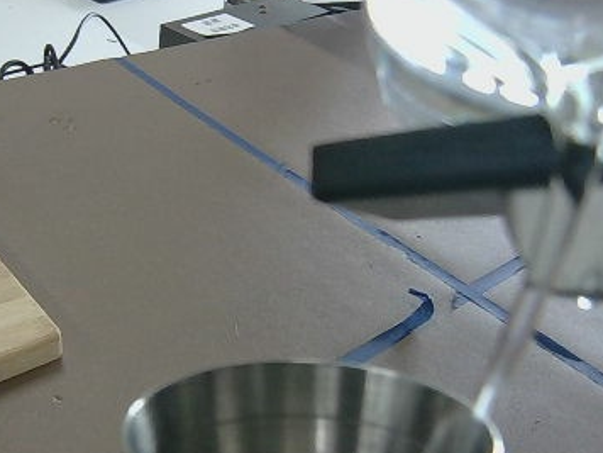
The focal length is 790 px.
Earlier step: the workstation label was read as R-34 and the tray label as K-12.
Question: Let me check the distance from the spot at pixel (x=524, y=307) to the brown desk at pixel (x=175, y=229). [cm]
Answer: 22.0 centimeters

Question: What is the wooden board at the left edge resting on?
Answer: The brown table surface

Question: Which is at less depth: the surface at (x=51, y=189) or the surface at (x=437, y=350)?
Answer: the surface at (x=437, y=350)

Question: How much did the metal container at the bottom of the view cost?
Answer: The photo doesn't show its price, so I can't tell.

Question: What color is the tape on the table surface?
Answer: Blue

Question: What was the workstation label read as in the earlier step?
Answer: The workstation label was read as R-34.

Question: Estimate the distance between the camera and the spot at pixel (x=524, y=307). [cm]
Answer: 48.3 centimeters

